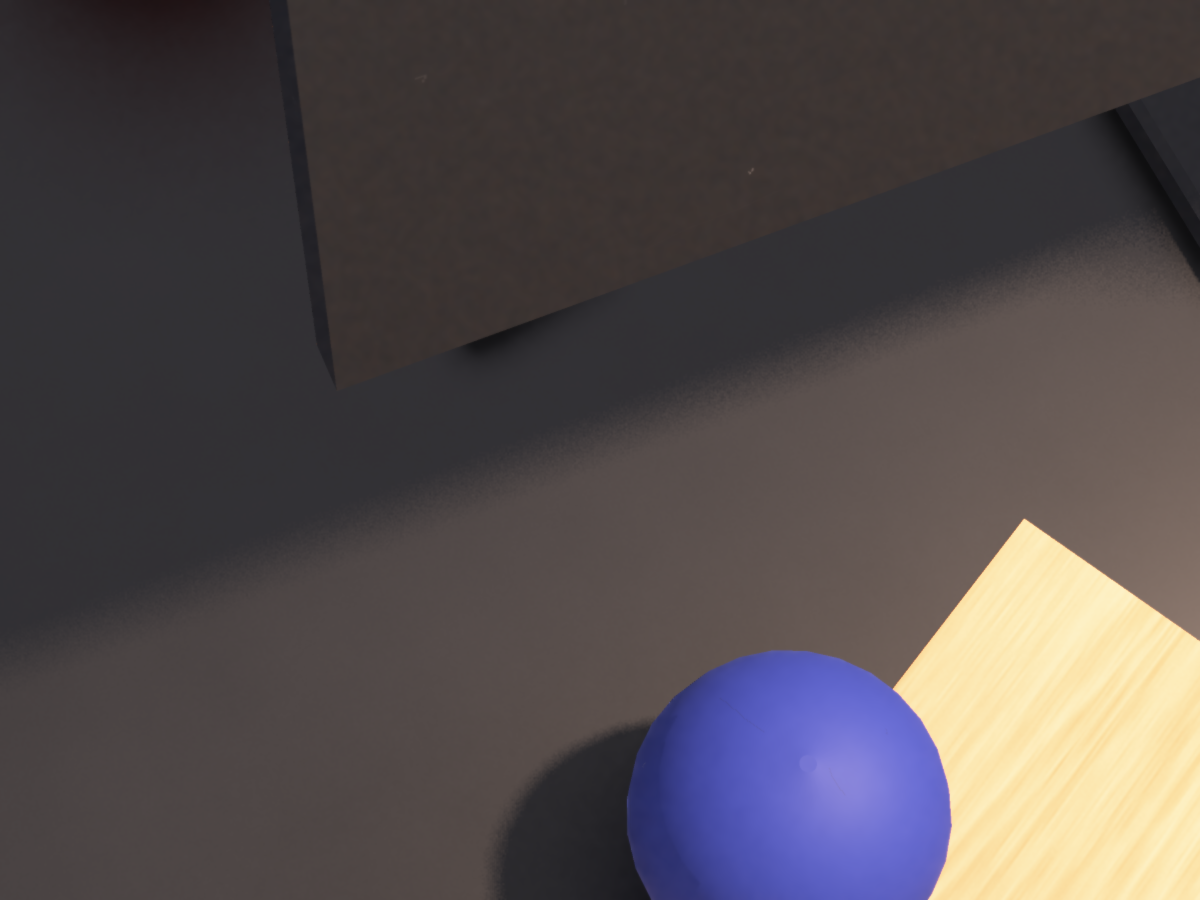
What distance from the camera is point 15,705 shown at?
452mm

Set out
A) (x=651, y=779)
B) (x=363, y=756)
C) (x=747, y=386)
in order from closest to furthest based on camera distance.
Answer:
1. (x=651, y=779)
2. (x=363, y=756)
3. (x=747, y=386)

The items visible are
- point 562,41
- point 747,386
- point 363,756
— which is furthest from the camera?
point 747,386

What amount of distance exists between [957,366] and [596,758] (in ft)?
0.369

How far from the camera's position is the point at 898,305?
0.497 m

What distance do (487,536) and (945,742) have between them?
9.7 cm

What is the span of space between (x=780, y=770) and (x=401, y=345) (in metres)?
0.105

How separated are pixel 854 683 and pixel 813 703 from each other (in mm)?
11

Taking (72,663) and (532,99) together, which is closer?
(532,99)

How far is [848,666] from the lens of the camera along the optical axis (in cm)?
41.6

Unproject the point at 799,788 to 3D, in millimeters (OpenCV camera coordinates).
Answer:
(33, 56, 393)

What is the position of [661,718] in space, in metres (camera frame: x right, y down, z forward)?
(0.011, 0.047, 0.416)

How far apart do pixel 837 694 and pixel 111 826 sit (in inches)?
5.48

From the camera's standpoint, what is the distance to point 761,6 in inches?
11.76

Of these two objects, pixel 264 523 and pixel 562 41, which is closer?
pixel 562 41

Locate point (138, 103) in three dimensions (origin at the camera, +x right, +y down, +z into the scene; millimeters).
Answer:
(-98, -74, 510)

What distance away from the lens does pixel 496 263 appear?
32.9 centimetres

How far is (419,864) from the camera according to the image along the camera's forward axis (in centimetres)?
44.3

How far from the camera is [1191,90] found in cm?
51.1

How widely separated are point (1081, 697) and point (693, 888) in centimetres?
10.2

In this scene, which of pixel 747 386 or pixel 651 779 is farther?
pixel 747 386

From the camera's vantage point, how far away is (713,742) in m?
0.401

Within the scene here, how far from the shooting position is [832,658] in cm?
42.0
